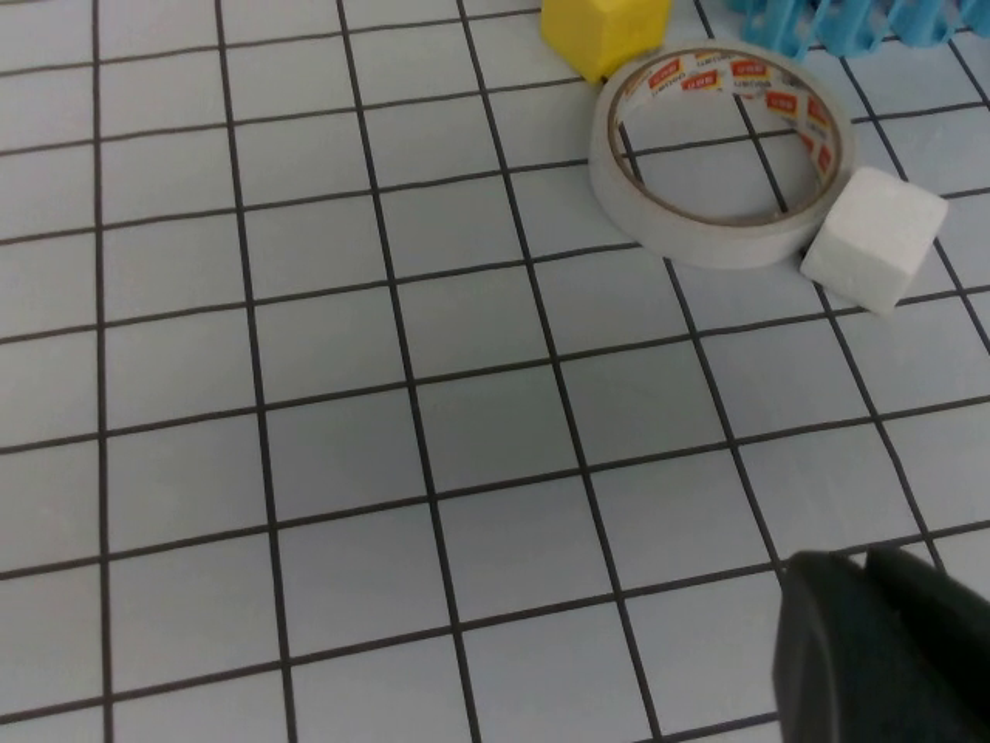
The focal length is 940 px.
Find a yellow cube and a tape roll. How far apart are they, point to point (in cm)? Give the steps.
Yellow cube: pixel (596, 34), depth ≈ 36.2 cm
Tape roll: pixel (740, 68), depth ≈ 37.3 cm
Difference across the image ≈ 5.8 cm
Depth difference = 37.3 - 36.2 = 1.1 cm
Straight-line distance = sqrt(difference across the image^2 + depth difference^2) = sqrt(5.8^2 + 1.1^2) = 5.9 cm
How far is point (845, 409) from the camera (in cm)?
31.6
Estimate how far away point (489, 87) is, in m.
0.383
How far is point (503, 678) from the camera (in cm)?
27.1
